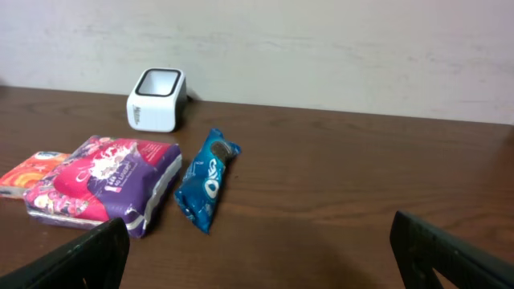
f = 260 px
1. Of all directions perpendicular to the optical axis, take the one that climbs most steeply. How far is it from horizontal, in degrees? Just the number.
58
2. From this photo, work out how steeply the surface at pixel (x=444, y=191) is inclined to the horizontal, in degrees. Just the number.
0
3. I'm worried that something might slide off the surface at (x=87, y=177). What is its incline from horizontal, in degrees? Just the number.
4
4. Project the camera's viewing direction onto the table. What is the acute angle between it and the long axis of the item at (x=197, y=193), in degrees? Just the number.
7
